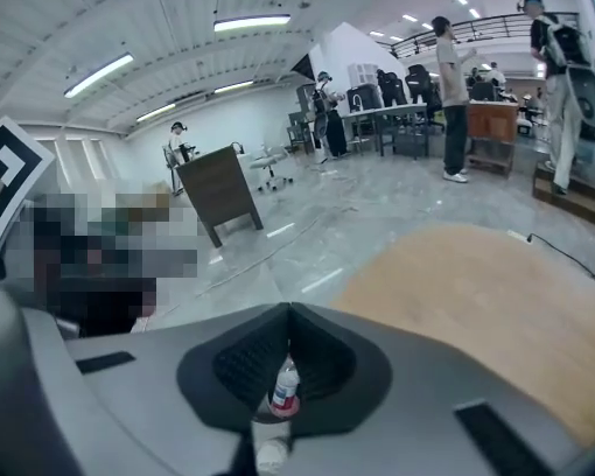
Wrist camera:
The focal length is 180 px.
<question>What is the depth value of pixel <313, 167>?
[1] 2.85 m
[2] 0.66 m
[3] 1.37 m</question>
<answer>1</answer>
<question>Distance from pixel <271, 289> to pixel <167, 317>?
[1] 1.04 m
[2] 0.68 m
[3] 0.45 m</question>
<answer>2</answer>
<question>Tell me the distance from the viewpoint to pixel <399, 221>.
[1] 2.08 m
[2] 7.11 m
[3] 3.84 m
[4] 1.12 m</question>
<answer>4</answer>
<question>Find the depth of pixel <271, 289>.
[1] 0.94 m
[2] 0.53 m</question>
<answer>1</answer>
